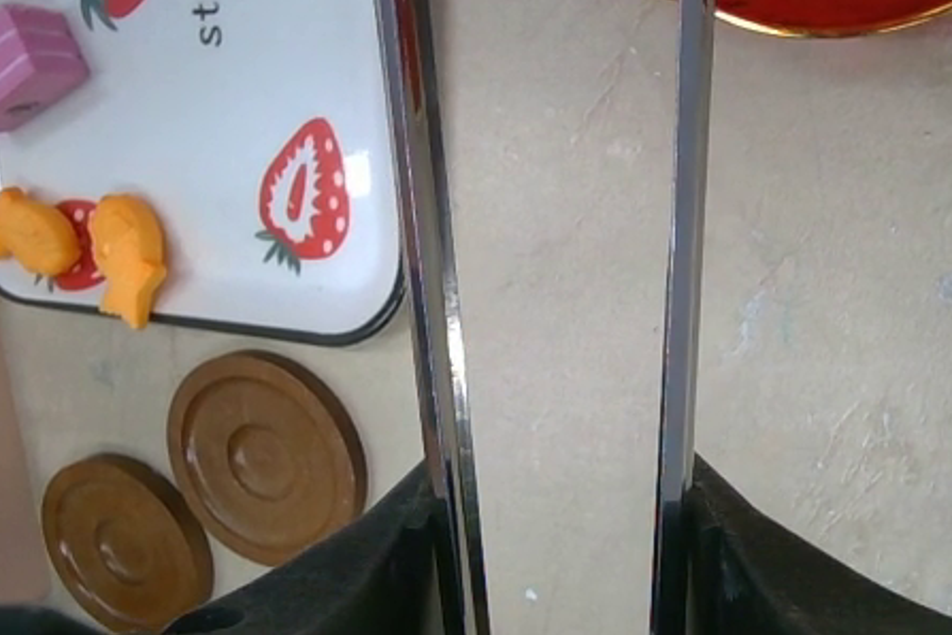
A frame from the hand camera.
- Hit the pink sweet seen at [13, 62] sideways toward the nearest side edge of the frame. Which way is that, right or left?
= left
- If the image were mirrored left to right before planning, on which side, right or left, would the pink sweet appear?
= right
